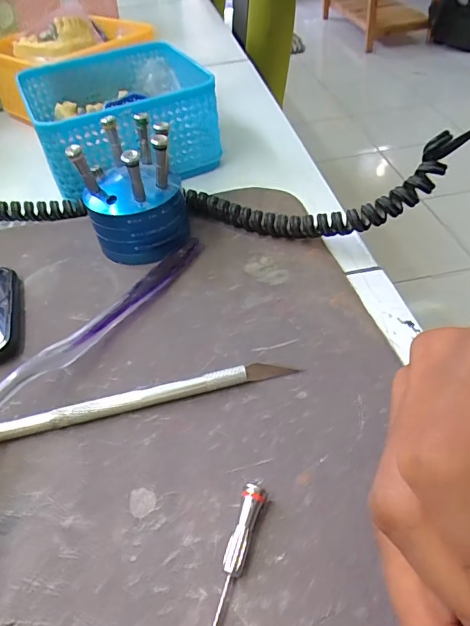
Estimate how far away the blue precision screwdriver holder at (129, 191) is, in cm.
26.9
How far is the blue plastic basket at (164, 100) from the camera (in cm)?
36.1
